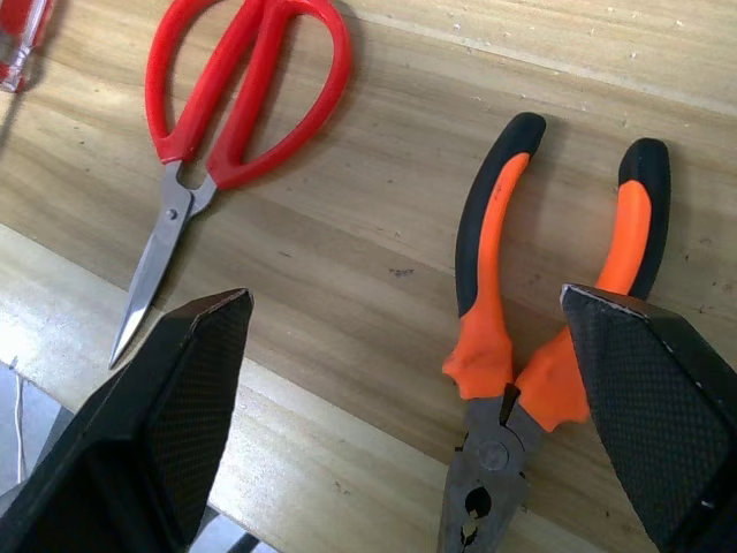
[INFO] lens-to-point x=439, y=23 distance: 0.176 metres
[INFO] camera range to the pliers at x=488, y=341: 0.137 metres
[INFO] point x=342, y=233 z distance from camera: 0.172 metres
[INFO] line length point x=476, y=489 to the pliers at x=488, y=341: 0.043 metres
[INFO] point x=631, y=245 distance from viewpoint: 0.132 metres
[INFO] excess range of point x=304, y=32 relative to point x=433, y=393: 0.032 metres
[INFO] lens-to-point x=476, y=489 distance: 0.131 metres
